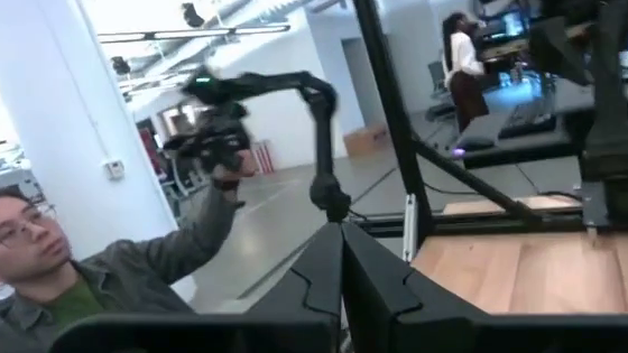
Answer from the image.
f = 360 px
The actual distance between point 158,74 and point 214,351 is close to 226 inches.
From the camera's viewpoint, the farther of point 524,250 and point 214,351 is point 524,250.
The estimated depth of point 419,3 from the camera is 201 inches.
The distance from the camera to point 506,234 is 29 inches.
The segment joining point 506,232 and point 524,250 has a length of 3 inches.
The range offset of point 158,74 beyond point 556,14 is 187 inches.
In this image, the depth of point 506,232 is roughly 29 inches.
